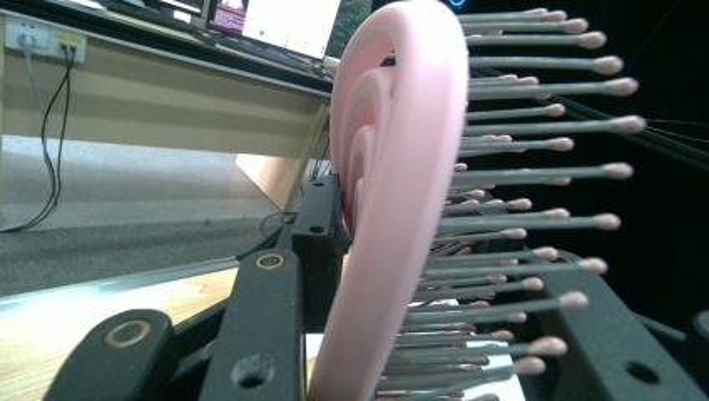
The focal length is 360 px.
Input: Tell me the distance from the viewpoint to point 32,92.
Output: 107.2 centimeters.
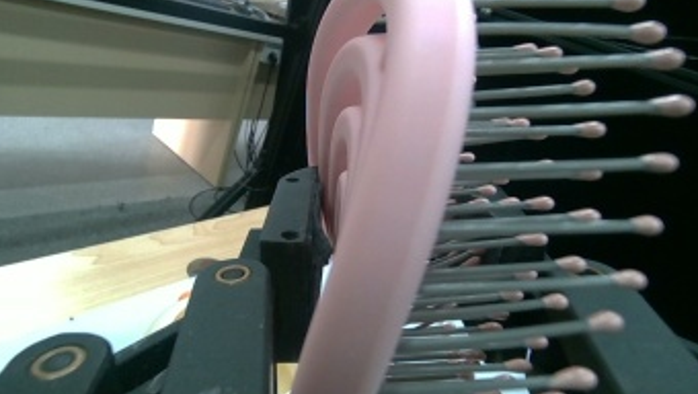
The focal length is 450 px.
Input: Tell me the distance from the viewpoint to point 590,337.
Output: 6.2 centimeters.
